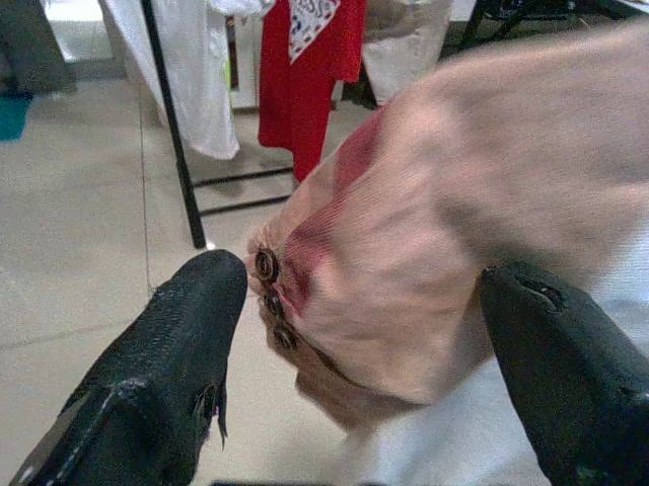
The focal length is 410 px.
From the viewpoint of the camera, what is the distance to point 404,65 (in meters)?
1.01

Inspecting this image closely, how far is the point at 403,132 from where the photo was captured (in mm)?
106

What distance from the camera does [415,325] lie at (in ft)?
0.38

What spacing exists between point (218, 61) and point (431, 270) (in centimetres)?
89.9

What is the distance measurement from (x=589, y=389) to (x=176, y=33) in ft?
3.24

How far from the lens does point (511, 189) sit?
9.9 cm

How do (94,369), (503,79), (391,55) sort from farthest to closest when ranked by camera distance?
(391,55), (503,79), (94,369)

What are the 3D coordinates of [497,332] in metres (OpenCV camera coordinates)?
(0.037, 0.020, 0.091)

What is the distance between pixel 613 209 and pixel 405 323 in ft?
0.19

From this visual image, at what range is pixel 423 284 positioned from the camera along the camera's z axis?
0.359 ft

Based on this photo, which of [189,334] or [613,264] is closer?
[189,334]

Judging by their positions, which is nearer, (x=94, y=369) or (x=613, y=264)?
(x=94, y=369)

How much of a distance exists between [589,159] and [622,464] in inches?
2.47

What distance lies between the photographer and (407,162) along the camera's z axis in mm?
105

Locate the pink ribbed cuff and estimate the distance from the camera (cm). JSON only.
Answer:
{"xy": [407, 252], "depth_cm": 10.8}

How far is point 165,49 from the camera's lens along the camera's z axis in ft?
2.93

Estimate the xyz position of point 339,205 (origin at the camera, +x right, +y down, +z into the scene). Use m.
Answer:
(0.003, -0.010, 0.114)

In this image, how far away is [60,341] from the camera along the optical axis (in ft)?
2.99
